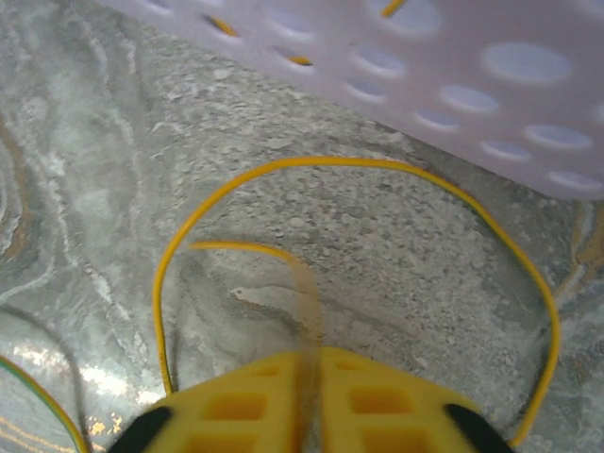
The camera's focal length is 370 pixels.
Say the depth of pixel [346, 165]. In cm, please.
9.4 cm.
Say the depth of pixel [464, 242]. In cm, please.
9.4 cm.
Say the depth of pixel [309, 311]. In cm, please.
9.5 cm.
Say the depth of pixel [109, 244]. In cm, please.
9.4 cm.
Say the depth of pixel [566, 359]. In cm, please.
9.5 cm.
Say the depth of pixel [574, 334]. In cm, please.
9.5 cm.
